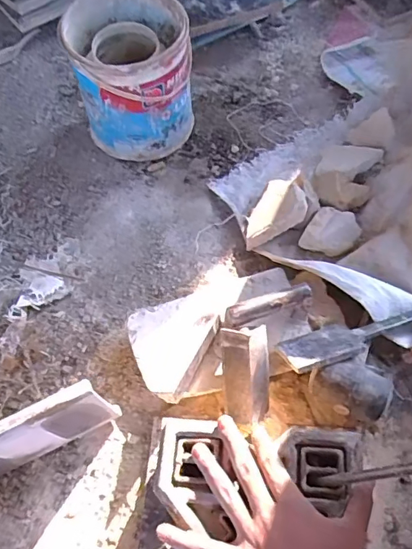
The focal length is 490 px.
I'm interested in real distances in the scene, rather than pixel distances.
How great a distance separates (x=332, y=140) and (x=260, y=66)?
23.7 cm

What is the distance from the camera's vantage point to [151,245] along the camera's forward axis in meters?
0.746

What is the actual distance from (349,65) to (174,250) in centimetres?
50.3

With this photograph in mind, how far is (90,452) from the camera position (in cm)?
59.9

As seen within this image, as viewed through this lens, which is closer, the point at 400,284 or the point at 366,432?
the point at 366,432

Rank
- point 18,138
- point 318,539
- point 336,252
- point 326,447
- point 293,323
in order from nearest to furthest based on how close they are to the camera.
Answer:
1. point 318,539
2. point 326,447
3. point 293,323
4. point 336,252
5. point 18,138

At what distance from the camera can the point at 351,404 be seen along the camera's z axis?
1.849 ft

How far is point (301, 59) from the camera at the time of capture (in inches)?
36.50

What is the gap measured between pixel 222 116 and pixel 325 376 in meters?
0.507

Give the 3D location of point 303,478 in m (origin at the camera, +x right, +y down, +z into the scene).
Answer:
(0.093, 0.194, 0.457)

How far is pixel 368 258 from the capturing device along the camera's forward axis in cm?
68.1

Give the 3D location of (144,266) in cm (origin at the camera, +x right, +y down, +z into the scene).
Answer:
(-9.0, -1.1, 72.8)

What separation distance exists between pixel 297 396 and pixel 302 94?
568 mm

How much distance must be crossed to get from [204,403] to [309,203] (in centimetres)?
32.4

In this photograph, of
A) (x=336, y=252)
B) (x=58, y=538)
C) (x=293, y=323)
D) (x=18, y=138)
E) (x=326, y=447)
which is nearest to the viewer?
(x=326, y=447)

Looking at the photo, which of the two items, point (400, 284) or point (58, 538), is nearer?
point (58, 538)

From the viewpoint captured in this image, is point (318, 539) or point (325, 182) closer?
point (318, 539)

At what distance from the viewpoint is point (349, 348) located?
580 mm

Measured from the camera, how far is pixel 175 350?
0.609 meters

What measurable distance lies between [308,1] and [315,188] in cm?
50.4

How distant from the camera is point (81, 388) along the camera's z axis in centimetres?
51.3

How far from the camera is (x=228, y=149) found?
2.709 ft

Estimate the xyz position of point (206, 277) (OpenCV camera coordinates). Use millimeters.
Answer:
(2, 5, 717)
